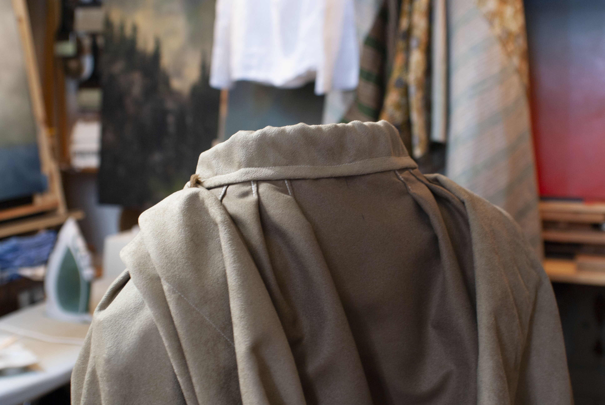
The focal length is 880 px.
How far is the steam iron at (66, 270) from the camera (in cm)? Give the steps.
Opposite edges: (74, 219), (66, 320)
Real span across the view ≈ 28.2 cm
Span in pixels = sqrt((74 - 66)^2 + (320 - 219)^2) = 101 px
Depth = focal length * real span / span in pixels = 880 * 28.2 / 101 = 245.7 cm
